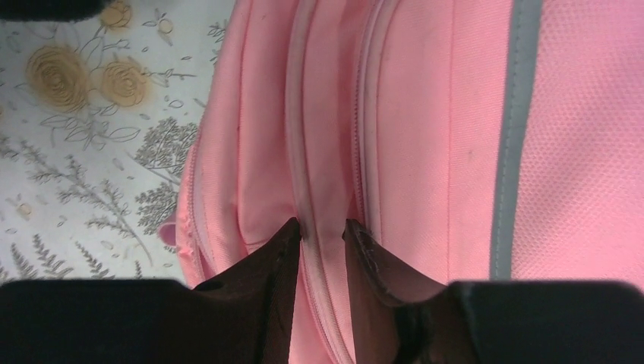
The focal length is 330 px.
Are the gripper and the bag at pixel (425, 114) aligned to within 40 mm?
No
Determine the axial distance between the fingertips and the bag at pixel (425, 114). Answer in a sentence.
Only counting the approach direction, the bag at pixel (425, 114) is forward of the fingertip plane by 3.5 cm.
